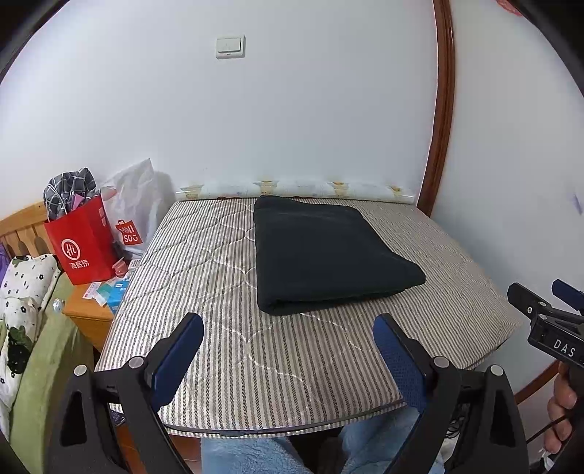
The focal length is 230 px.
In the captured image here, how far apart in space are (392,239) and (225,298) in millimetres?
433

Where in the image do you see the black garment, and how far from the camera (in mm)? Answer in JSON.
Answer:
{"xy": [321, 256], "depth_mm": 364}

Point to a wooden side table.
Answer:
(88, 317)

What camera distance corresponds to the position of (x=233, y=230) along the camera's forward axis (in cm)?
53.9

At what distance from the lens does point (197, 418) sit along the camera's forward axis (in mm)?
196

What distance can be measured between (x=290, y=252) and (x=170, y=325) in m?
0.230

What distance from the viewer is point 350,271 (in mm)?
337

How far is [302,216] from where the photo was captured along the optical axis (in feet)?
1.548

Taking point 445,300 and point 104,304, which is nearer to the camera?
point 445,300

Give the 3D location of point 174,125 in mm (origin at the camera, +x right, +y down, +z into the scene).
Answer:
(-357, -401, 557)

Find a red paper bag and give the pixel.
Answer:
(83, 244)

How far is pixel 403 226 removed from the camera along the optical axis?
2.012ft

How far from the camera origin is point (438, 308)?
0.352 m

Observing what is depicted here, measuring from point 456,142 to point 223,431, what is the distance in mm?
1022

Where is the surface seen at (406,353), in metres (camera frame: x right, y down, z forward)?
(0.048, 0.041, 0.076)

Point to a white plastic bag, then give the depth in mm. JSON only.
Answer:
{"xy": [134, 208], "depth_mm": 556}

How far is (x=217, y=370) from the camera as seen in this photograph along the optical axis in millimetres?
255

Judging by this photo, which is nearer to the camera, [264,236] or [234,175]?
[264,236]

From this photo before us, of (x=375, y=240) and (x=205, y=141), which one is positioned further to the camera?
(x=205, y=141)

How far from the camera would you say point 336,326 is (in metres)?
0.326

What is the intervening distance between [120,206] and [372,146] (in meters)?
0.846
